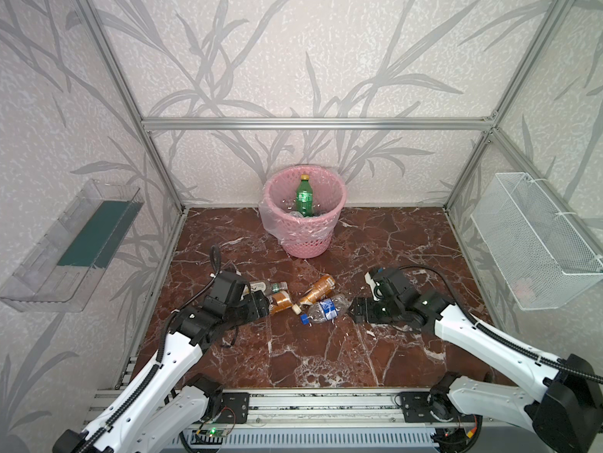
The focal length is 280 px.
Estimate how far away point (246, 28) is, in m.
0.782
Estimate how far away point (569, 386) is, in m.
0.453
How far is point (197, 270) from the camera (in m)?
1.040
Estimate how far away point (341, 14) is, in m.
0.758
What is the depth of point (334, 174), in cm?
98.7
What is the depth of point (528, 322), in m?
0.848
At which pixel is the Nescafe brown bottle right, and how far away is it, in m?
(322, 288), 0.930 m
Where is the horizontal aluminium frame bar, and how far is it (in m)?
(463, 123), 0.961 m
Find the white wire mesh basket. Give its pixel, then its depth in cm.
(542, 268), 78.2 cm
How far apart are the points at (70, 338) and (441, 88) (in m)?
1.265
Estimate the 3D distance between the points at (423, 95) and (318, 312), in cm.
78.6
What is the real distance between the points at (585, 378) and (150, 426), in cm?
70.2
